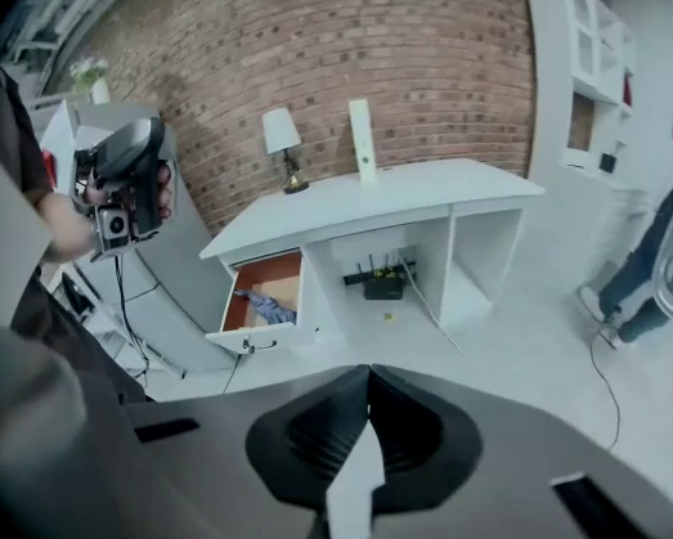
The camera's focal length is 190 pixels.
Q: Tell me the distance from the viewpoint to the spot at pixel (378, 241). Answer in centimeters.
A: roughly 117.7cm
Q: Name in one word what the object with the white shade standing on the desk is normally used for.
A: Lighting
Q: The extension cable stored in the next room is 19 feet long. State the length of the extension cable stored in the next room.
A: 19 feet
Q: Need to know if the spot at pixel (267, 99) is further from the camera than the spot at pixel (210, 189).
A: no
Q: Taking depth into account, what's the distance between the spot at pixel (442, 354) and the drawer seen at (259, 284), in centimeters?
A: roughly 92.0cm
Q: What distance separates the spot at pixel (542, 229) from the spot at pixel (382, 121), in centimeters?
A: roughly 122.7cm
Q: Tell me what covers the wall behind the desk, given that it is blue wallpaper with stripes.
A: Not wallpaper; it's reddish-brown brick.
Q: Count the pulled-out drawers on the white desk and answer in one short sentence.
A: There is one pulled-out drawer.
